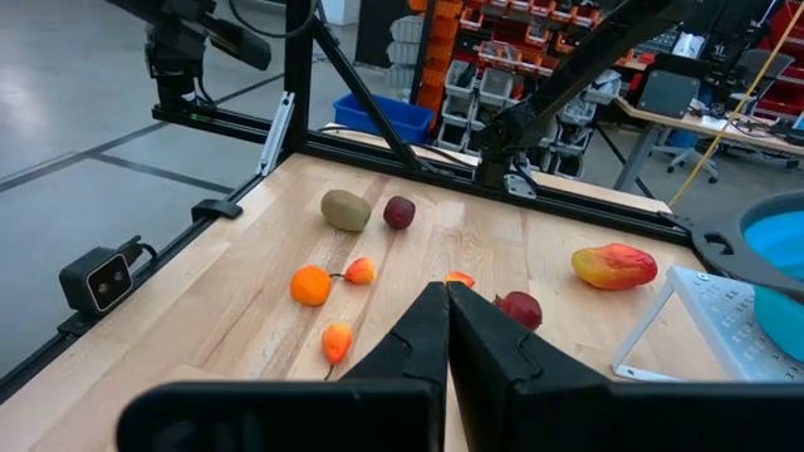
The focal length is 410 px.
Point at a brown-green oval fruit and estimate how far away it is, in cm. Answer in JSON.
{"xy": [344, 207], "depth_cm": 54.8}
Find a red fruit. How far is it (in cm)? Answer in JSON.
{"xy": [518, 305], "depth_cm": 44.1}
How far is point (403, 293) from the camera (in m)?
0.48
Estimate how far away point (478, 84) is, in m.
2.26
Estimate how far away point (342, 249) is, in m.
0.53
